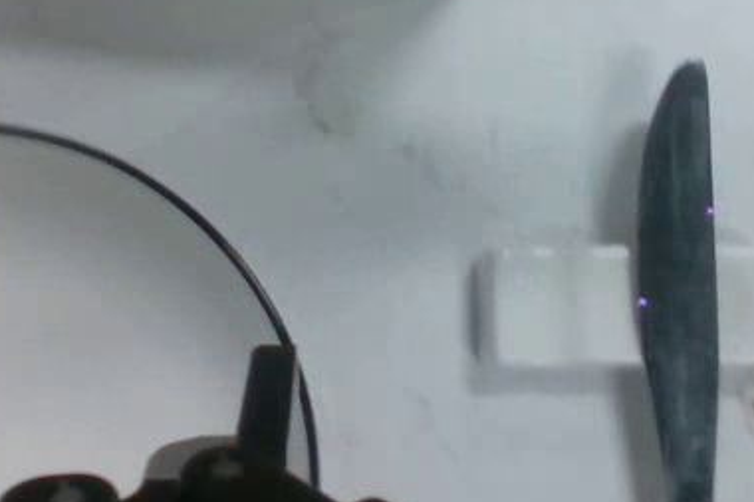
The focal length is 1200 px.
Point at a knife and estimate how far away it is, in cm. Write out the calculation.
Position in the image: (675, 193)
Opposite edges: (639, 316), (717, 314)
Size in the image = √((717 − 639)² + (316 − 314)²) = 78 px
Actual size ≈ 1.7 cm
Depth = focal length × actual size ÷ size in the image = 1200 × 1.7 ÷ 78 = 26.2 cm
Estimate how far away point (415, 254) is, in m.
0.306
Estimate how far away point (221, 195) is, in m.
0.309
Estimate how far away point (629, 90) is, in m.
0.316
